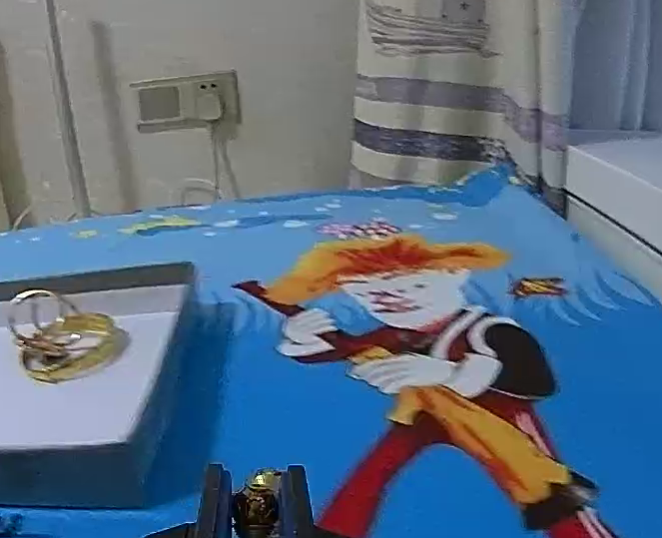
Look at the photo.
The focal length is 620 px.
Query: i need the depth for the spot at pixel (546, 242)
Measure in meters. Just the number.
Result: 0.437
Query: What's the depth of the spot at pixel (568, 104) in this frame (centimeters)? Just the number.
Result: 45.1
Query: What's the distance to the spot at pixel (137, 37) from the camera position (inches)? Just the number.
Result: 36.8
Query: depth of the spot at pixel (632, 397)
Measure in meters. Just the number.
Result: 0.261
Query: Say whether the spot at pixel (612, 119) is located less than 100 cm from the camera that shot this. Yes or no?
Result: yes
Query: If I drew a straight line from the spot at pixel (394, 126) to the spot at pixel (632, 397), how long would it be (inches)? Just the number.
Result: 20.1
